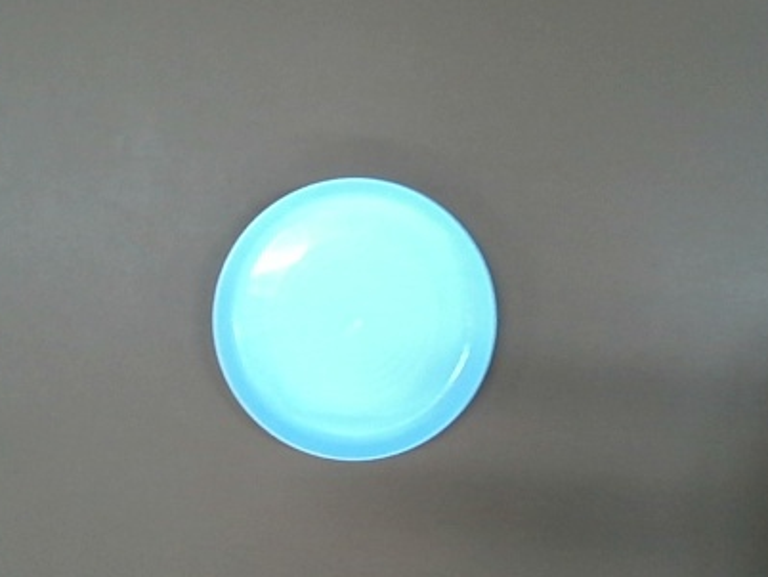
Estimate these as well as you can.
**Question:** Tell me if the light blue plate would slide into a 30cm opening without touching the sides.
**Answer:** Yes.

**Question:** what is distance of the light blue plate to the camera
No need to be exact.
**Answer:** Around 50cm.

